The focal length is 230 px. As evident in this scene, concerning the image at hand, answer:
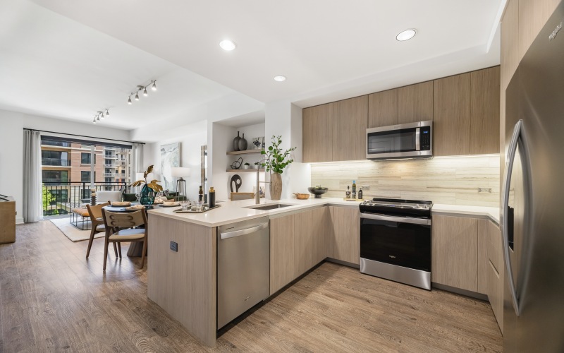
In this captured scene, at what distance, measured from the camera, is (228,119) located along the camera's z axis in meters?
4.52

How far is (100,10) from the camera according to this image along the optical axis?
1701mm

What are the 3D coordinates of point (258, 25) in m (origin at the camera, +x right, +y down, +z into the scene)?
(-0.20, -1.26, 1.93)

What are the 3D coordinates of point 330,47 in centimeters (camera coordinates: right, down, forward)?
(48, -128, 229)

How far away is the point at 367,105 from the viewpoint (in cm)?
318

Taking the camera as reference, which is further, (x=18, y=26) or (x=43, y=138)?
(x=43, y=138)

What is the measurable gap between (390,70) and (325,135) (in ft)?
3.96

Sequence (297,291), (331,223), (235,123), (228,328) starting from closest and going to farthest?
1. (228,328)
2. (297,291)
3. (331,223)
4. (235,123)

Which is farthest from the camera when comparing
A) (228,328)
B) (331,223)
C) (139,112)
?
(139,112)

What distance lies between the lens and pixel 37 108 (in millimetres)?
5406

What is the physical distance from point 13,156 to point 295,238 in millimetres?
7483

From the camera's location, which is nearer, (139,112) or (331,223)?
(331,223)

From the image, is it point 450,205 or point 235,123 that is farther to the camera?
point 235,123

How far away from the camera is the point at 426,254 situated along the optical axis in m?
2.46

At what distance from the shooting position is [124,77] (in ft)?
12.1

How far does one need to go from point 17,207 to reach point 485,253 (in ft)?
30.0

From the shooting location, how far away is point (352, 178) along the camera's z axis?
11.7 feet

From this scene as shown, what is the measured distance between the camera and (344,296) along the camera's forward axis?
2.30 meters

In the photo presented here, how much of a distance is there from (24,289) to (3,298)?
0.69 ft

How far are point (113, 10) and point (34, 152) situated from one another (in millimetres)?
6639

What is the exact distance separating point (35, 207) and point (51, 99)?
10.0 feet

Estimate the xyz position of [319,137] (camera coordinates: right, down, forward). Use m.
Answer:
(0.59, -0.62, 3.63)

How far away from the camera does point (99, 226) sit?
5.56 meters
